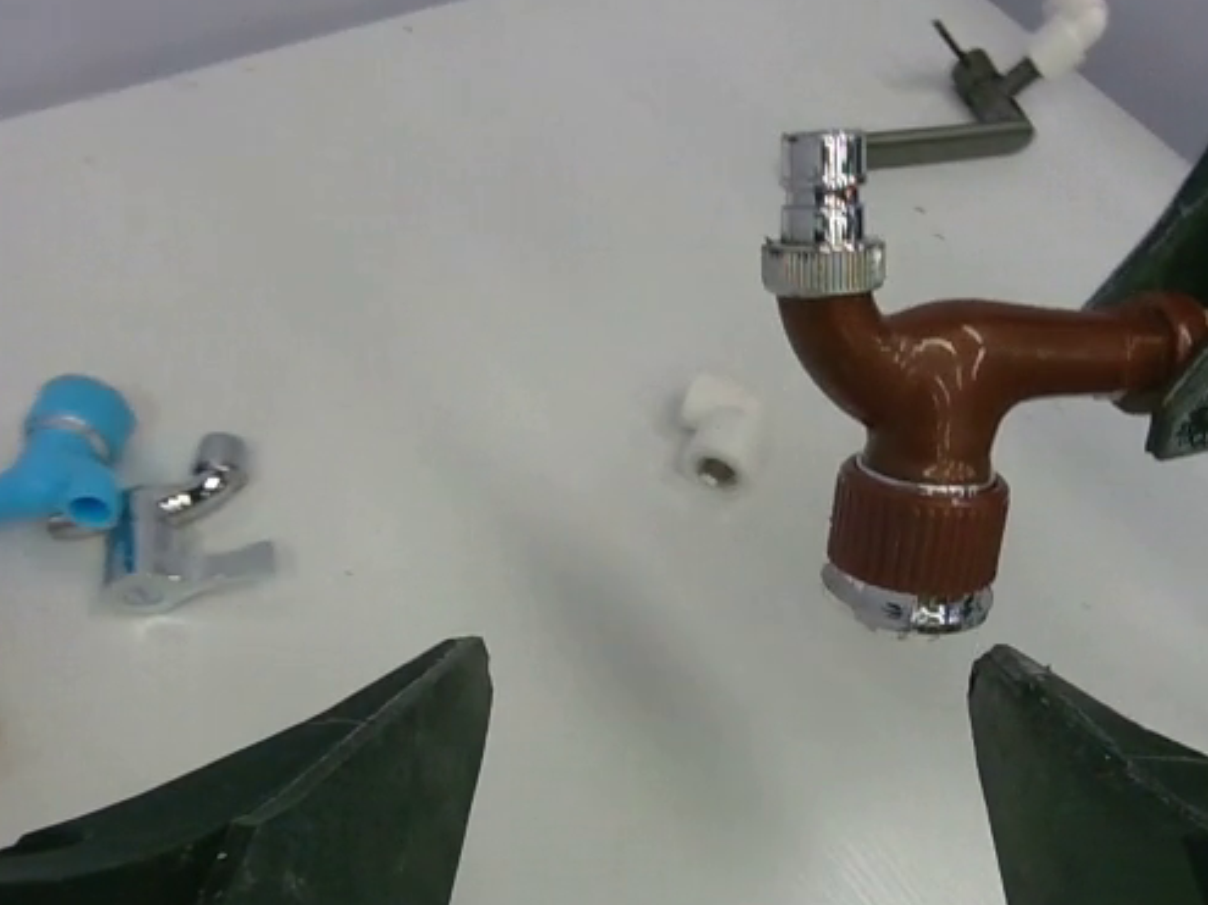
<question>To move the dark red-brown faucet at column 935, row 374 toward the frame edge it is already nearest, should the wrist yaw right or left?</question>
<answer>left</answer>
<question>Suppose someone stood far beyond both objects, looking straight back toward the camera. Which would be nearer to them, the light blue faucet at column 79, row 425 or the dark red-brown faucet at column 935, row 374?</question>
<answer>the light blue faucet</answer>
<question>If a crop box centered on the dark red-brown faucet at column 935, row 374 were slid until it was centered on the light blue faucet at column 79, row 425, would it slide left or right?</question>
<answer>left</answer>
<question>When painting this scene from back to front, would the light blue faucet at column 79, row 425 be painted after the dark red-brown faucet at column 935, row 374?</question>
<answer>no</answer>
